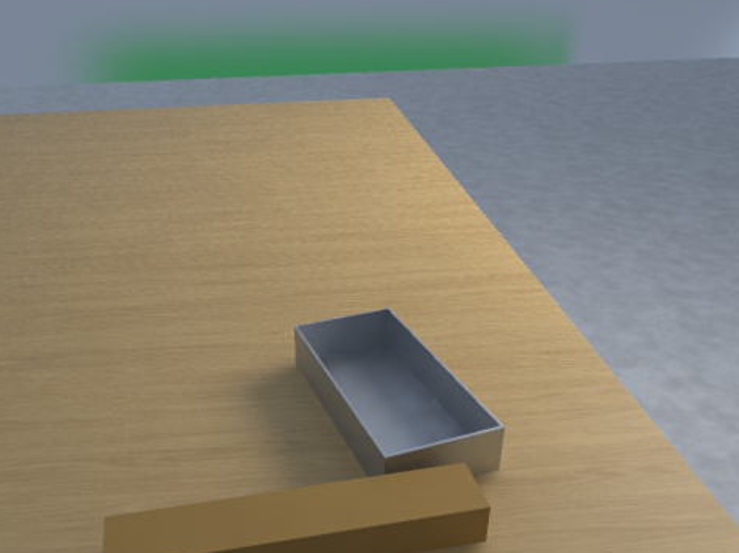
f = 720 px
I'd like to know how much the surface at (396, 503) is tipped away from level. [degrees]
0
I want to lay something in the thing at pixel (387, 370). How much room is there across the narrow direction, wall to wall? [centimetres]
7
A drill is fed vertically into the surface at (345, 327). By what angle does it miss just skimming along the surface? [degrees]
0
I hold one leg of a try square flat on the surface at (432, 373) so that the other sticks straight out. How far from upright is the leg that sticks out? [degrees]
90
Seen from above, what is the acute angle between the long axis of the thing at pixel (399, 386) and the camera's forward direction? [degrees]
24
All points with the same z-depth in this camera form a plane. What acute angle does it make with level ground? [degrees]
64
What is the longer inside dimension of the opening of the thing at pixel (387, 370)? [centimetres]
15
